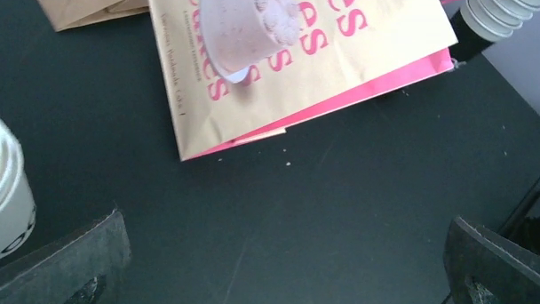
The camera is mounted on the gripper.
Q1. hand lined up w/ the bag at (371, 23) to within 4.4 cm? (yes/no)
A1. No

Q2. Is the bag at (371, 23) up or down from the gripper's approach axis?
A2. Move the gripper up.

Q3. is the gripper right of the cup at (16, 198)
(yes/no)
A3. Yes

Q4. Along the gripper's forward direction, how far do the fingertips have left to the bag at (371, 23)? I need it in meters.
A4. 0.201 m ahead.

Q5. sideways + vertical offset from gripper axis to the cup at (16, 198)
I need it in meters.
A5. The gripper should go 0.171 m left and 0.068 m down.

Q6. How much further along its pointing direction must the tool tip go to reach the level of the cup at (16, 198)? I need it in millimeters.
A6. That'd be 99 mm.

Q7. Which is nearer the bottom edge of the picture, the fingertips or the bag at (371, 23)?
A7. The fingertips are nearer the bottom of the picture than the bag at (371, 23).

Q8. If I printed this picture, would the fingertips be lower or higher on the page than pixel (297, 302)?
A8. In the picture, the fingertips appear higher than pixel (297, 302).

